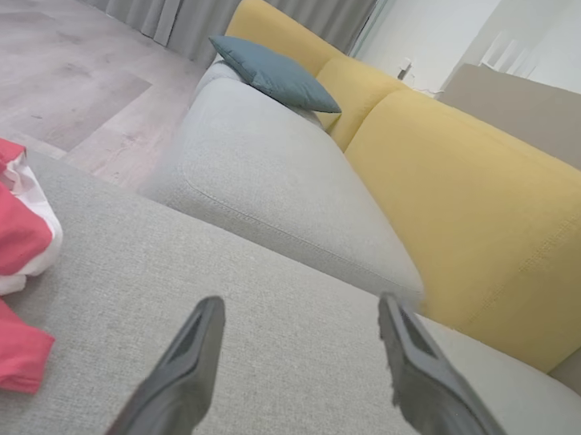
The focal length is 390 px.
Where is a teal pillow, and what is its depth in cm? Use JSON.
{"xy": [268, 70], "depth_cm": 160.7}
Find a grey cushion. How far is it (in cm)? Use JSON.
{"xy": [254, 172], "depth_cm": 71.4}
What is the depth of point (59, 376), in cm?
21.6
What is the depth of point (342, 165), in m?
1.221
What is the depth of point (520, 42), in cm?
172.9
